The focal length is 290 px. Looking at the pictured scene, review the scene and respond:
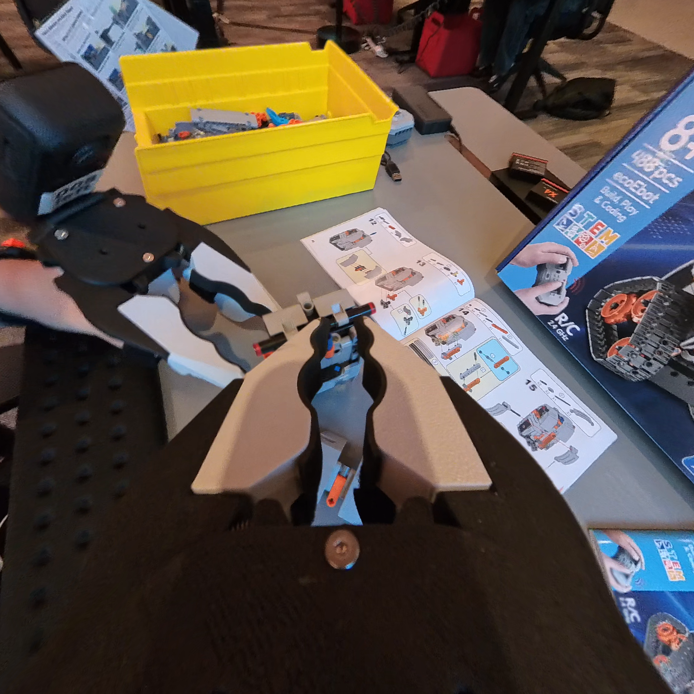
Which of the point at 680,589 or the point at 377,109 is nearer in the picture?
the point at 680,589

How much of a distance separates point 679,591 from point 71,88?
45.9cm

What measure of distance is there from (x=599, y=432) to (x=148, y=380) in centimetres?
40.7

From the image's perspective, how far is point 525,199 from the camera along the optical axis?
1.426ft

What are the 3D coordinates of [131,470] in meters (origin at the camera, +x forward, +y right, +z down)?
(0.214, -0.159, 0.091)

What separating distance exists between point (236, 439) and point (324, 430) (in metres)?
0.187

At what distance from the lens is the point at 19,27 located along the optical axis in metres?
2.237

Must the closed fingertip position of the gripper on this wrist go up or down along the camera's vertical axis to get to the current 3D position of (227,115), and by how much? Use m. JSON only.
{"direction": "up", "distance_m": 0.319}

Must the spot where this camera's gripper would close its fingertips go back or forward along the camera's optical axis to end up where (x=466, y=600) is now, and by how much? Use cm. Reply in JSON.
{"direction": "back", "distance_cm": 10.9}

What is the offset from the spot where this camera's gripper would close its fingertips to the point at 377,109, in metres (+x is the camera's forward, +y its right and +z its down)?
(0.208, 0.039, -0.281)

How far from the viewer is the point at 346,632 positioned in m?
0.041

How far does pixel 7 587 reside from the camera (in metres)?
0.179

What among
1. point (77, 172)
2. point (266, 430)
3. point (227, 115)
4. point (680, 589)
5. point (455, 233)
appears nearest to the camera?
point (266, 430)

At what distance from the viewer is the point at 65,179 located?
0.144 meters

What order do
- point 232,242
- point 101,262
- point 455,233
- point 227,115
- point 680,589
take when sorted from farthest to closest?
point 227,115
point 455,233
point 232,242
point 680,589
point 101,262

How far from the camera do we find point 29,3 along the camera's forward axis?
123.4 cm

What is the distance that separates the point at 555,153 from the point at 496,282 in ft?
1.153

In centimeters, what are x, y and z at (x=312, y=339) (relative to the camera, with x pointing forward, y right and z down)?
(11.7, -1.4, -0.3)

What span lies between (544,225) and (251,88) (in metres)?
0.443

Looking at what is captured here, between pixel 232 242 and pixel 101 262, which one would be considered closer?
pixel 101 262

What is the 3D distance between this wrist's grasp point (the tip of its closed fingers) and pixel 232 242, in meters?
0.273

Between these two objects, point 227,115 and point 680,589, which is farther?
point 227,115

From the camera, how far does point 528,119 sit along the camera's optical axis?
6.804 feet

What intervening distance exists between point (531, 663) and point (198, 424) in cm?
7.9

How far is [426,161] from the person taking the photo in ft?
1.533

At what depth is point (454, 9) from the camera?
84.67 inches

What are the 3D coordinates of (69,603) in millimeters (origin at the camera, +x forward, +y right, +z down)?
(175, -167, 154)
